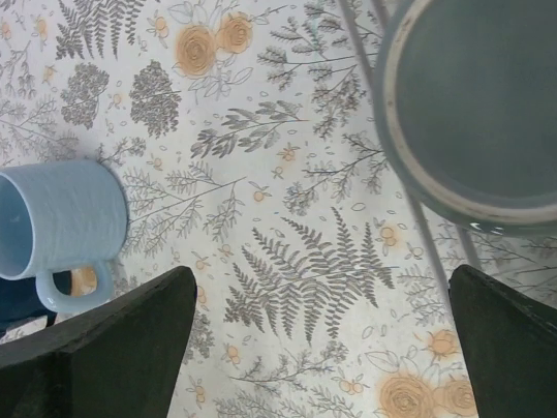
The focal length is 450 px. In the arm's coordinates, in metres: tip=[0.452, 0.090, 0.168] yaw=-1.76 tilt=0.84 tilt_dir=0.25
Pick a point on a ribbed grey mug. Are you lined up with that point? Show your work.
Ribbed grey mug: at (553, 65)
Going straight down, the gripper lands at: (432, 218)
Offset right in the picture ~ 0.067 m
Offset up in the picture ~ 0.067 m
Picture right, in the arm's axes = (cos(yaw), sin(yaw)) = (cos(-1.76), sin(-1.76)) = (-0.188, -0.982)
Picture up, in the arm's axes = (-sin(yaw), cos(yaw)) = (0.982, -0.188)
Move = offset right * picture right + offset up * picture up = 0.067 * (-0.188, -0.982) + 0.067 * (0.982, -0.188) = (0.053, -0.078) m
Goal = tip + move = (0.452, 0.090) + (0.053, -0.078) = (0.505, 0.012) m
Length of the move = sqrt(0.053**2 + (-0.078)**2) = 0.094 m
Lined up (within 0.02 m)? 0.094 >= 0.02, so no
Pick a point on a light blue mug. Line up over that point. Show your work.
Light blue mug: at (48, 207)
Going straight down, the gripper lands at: (432, 218)
Offset right in the picture ~ -0.286 m
Offset up in the picture ~ 0.003 m
Picture right, in the arm's axes = (cos(yaw), sin(yaw)) = (cos(-1.76), sin(-1.76)) = (-0.188, -0.982)
Picture up, in the arm's axes = (-sin(yaw), cos(yaw)) = (0.982, -0.188)
Move = offset right * picture right + offset up * picture up = -0.286 * (-0.188, -0.982) + 0.003 * (0.982, -0.188) = (0.057, 0.280) m
Goal = tip + move = (0.452, 0.090) + (0.057, 0.280) = (0.509, 0.370) m
Length of the move = sqrt(0.057**2 + 0.280**2) = 0.286 m
Lined up before moving (within 0.02 m)? 0.286 >= 0.02, so no
